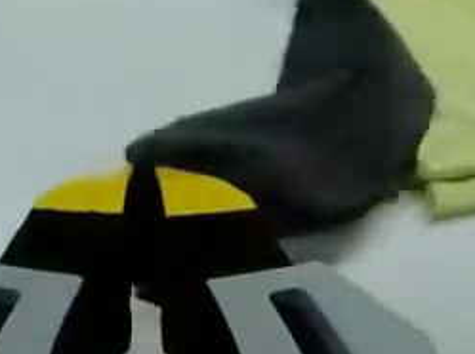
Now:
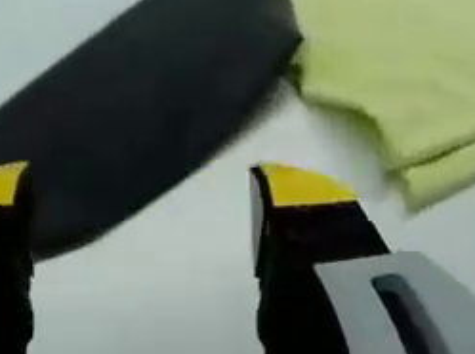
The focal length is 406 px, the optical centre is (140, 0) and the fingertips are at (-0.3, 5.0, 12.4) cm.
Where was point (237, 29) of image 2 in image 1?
[307, 52]
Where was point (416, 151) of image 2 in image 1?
[444, 168]
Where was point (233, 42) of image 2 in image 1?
[303, 64]
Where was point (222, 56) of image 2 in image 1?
[293, 76]
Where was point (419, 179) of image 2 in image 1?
[443, 194]
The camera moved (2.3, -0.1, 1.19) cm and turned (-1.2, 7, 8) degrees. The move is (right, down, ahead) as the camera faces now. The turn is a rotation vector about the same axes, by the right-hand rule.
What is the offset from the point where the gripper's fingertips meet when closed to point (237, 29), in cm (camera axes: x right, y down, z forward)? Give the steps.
Same point in image 1: (307, 52)
Lens distortion: too large to triangulate
Depth by eye ≈ 27.1 cm
Right of the camera = (x - centre x) · depth / focal length = (237 - 140) · 27.1 / 406 = 6.5 cm
Down from the camera = (y - centre y) · depth / focal length = (29 - 0) · 27.1 / 406 = 1.9 cm
Offset = (right, down, depth) - fingertips = (6.5, 1.9, 27.1) - (-0.3, 5.0, 12.4) = (6.8, -3.1, 14.7) cm
Between the fingers? no
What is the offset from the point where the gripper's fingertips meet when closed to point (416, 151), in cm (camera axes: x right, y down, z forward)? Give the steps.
Same point in image 1: (444, 168)
Lens distortion: too large to triangulate
Depth by eye ≈ 16.9 cm
Right of the camera ≈ 14.7 cm
Down from the camera ≈ 8.1 cm
Offset = (right, down, depth) - fingertips = (14.7, 8.1, 16.9) - (-0.3, 5.0, 12.4) = (15.0, 3.1, 4.5) cm
Between the fingers? no
